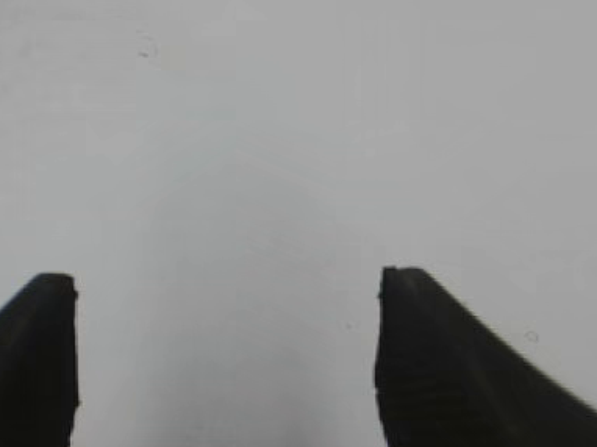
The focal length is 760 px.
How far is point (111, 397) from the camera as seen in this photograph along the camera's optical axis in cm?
34.5

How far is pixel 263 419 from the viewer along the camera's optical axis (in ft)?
1.155

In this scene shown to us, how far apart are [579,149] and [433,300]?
0.396 m

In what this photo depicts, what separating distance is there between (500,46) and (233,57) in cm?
17.9

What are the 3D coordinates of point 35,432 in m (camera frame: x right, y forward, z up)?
(-0.033, 0.096, -0.026)

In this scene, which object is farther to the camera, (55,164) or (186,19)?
(186,19)

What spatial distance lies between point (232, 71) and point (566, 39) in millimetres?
230

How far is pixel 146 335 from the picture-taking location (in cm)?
36.3

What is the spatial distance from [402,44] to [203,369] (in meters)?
0.257

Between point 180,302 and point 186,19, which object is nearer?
point 180,302

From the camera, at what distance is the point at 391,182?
1.431 feet

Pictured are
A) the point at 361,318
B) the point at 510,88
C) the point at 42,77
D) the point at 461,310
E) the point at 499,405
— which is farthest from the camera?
the point at 510,88

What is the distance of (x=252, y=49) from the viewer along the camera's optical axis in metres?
0.477

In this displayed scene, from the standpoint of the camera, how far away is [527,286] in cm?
41.2

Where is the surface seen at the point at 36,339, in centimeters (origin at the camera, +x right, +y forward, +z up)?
(-3.3, 9.5, -1.5)

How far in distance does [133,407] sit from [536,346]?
0.197 metres

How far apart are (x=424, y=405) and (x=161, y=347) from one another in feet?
0.894

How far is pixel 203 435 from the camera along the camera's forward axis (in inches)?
13.52

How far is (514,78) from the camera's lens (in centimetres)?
49.7

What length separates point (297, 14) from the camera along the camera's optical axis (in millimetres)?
500

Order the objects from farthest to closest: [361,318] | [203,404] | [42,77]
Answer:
1. [42,77]
2. [361,318]
3. [203,404]

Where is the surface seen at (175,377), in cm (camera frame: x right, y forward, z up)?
(-5.6, 35.5, -7.0)
